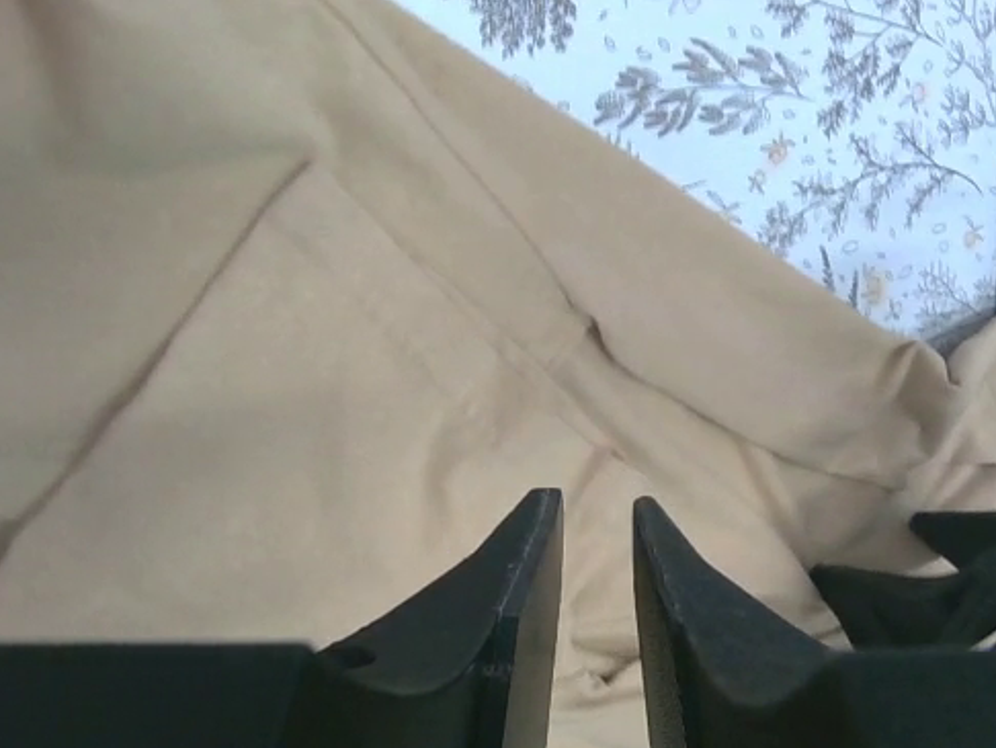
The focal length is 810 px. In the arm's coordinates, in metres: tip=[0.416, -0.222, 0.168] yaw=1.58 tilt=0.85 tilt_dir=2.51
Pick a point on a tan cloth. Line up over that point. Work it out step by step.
Tan cloth: at (308, 294)
Going straight down, the gripper lands at: (347, 382)
Error right in the picture: about -0.011 m
Error up in the picture: about 0.029 m
Picture right, in the arm's axes = (cos(yaw), sin(yaw)) = (cos(1.58), sin(1.58)) = (-0.009, 1.000)
Picture up, in the arm's axes = (-sin(yaw), cos(yaw)) = (-1.000, -0.009)
Move = error right * picture right + error up * picture up = -0.011 * (-0.009, 1.000) + 0.029 * (-1.000, -0.009) = (-0.029, -0.011) m
New position = tip + move = (0.416, -0.222) + (-0.029, -0.011) = (0.387, -0.233) m
Distance to move = sqrt((-0.029)^2 + (-0.011)^2) = 0.031 m
Lined up before moving (within 0.02 m)? 0.031 >= 0.02, so no
